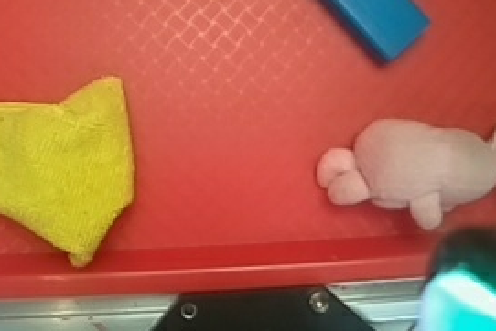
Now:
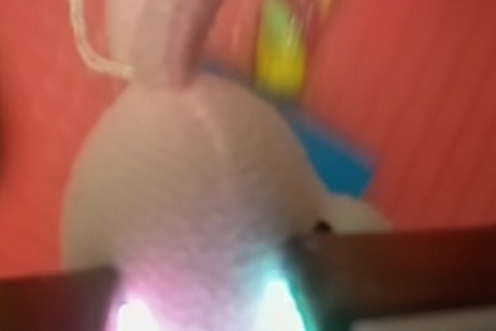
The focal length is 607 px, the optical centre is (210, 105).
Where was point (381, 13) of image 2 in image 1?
out of view
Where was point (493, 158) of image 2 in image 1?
[485, 47]
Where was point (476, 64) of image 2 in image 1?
out of view
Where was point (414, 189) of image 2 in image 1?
[441, 50]
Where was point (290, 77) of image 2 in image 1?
out of view
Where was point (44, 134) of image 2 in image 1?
out of view
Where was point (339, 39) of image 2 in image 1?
out of view
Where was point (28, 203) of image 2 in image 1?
out of view
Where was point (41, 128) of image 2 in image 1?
out of view
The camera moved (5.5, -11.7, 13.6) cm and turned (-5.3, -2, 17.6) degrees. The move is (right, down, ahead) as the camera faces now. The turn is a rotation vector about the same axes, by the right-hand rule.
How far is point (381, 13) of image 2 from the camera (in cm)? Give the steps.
Same point in image 1: out of view, so can't triangulate
Depth ≈ 16.9 cm
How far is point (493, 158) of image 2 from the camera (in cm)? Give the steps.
Same point in image 1: (485, 47)
Lens distortion: small
With the camera's turn undone = (485, 47) rotated by (5.3, 2, -17.6) degrees = (476, -98)
Shift in y = -98 - 158 = -256 px
Pixels from centre = -98 - 105 = -203 px
Depth = (focal length · move down - pixels from centre · move ahead) / shift = (607 · (-11.7) - (-203) · 13.6) / (-256) = (-7101.9 - (-2760.8)) / (-256) = -4341.1 / (-256) = 17.0 cm
